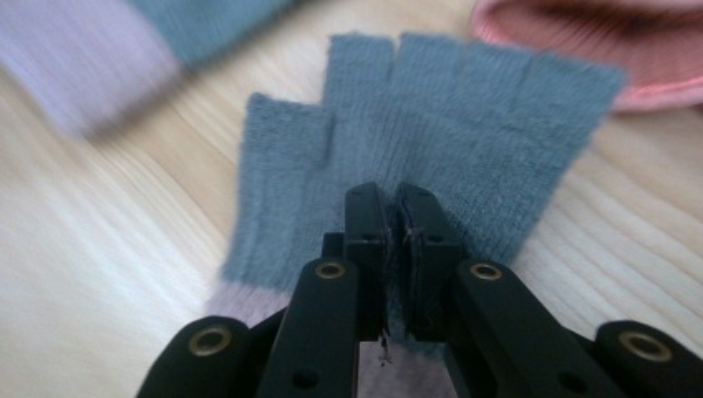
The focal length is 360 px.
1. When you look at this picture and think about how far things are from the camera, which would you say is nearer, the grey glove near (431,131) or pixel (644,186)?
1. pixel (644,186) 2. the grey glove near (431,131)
2
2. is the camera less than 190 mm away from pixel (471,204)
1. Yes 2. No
1
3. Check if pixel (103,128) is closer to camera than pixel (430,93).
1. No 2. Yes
1
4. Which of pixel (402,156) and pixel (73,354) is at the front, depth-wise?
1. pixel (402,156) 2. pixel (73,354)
1
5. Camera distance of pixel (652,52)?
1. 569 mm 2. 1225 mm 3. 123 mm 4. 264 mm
3
